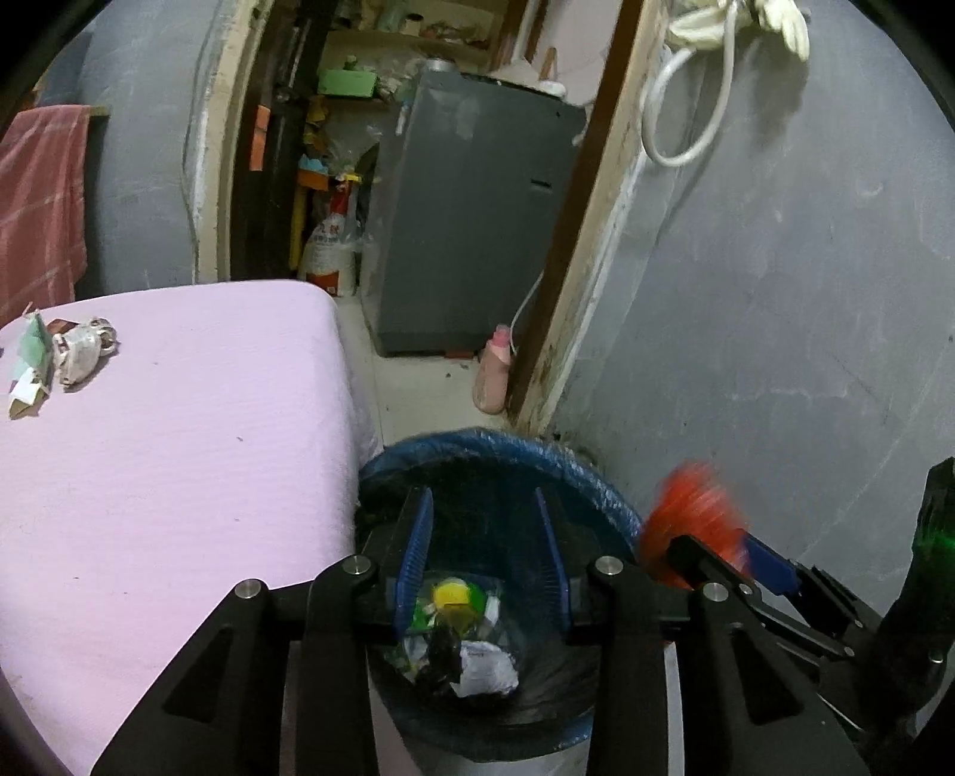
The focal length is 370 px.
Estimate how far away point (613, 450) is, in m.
0.79
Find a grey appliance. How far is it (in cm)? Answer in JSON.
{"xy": [472, 227], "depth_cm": 89.9}
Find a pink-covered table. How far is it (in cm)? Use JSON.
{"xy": [179, 448], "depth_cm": 11.2}
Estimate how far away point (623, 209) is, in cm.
59.0
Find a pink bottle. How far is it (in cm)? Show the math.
Location: (496, 376)
Edge pixels: (485, 414), (502, 325)
Apparent size = √((502 − 485)² + (414 − 325)²) = 91 px
Real size ≈ 23.9 cm
Depth = focal length × real size ÷ apparent size = 370 × 23.9 ÷ 91 = 97.2 cm
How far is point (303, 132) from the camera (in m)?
0.91
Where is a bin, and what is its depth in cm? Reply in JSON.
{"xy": [573, 472], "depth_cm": 32.1}
